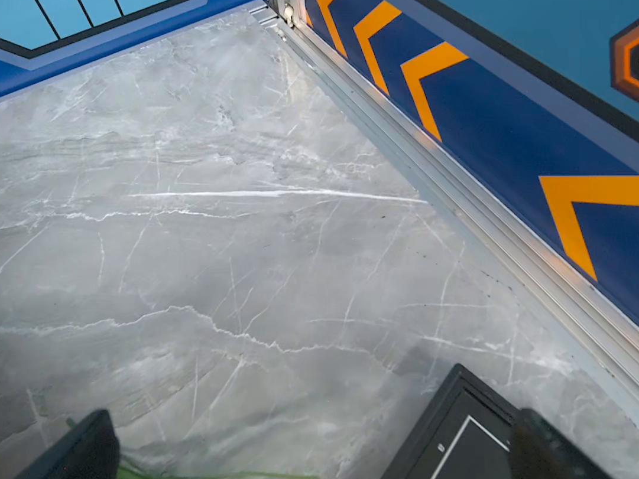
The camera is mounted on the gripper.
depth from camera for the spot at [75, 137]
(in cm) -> The camera is 35.8 centimetres from the spot at [75, 137].
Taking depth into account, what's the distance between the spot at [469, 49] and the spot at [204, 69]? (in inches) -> It's about 10.1 inches.
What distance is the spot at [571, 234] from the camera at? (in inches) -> Depth: 11.7 inches.
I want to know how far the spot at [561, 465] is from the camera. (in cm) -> About 8.1 centimetres.
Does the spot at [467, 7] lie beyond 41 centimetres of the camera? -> no
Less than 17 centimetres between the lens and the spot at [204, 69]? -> no
